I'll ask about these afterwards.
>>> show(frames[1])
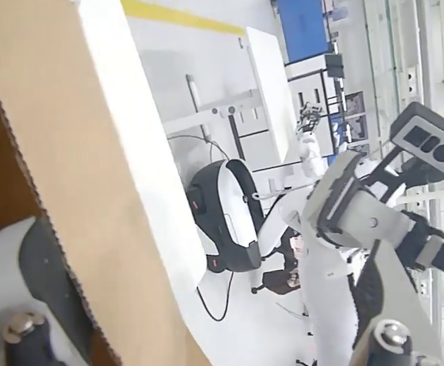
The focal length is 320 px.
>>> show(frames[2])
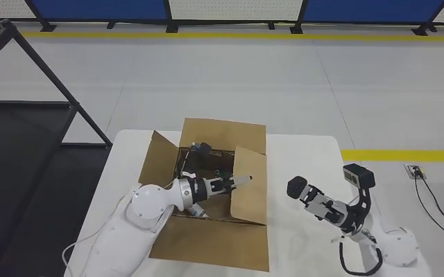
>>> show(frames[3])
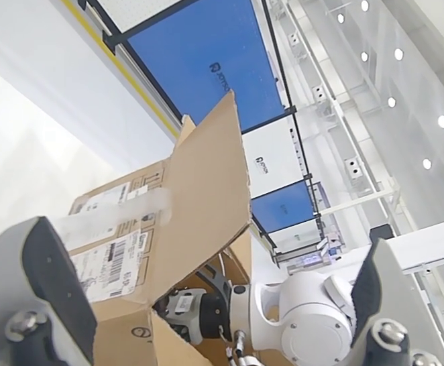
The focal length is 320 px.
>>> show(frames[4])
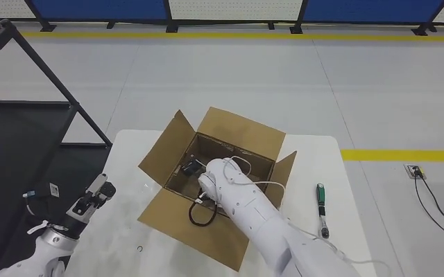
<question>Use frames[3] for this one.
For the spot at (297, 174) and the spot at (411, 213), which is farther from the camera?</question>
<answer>My answer is the spot at (411, 213).</answer>
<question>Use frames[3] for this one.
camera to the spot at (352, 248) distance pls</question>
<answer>The depth is 6.22 meters.</answer>
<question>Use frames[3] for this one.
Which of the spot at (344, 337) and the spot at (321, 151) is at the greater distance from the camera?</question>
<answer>The spot at (321, 151), I'd say.</answer>
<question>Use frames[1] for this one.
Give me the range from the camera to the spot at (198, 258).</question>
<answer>Looks like 0.64 meters.</answer>
